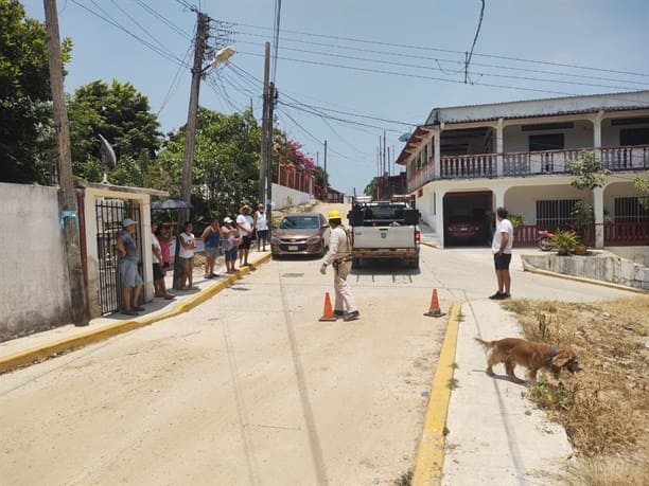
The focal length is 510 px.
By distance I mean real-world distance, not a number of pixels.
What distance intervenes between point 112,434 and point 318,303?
6.06 meters

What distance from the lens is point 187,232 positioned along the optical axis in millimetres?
10500

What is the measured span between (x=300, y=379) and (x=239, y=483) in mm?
2102

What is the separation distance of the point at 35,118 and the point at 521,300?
41.1 feet

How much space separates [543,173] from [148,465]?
19815 millimetres

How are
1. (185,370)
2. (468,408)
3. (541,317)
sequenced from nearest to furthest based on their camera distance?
(468,408) → (185,370) → (541,317)

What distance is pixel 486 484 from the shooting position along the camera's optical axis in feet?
10.3

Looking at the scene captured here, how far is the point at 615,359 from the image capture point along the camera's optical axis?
655 centimetres

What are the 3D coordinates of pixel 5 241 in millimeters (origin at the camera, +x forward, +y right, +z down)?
(6649, -4163, -14)

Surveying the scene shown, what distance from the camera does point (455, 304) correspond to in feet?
30.9

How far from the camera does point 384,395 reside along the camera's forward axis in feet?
16.3

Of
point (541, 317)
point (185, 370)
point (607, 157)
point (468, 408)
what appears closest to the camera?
point (468, 408)

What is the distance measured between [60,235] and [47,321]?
49.4 inches

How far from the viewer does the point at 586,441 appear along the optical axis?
12.3 ft

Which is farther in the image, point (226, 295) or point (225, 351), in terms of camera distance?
point (226, 295)

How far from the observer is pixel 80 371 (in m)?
5.88

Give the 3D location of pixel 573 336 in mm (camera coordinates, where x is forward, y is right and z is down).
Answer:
(7148, 3494, 1311)

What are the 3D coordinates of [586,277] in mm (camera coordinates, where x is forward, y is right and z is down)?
(16406, 8463, 1129)

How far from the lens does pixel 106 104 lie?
88.4 ft

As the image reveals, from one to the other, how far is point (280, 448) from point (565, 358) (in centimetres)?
282

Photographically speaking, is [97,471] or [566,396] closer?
[97,471]

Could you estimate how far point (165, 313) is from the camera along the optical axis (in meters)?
8.87

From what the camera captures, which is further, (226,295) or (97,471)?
(226,295)
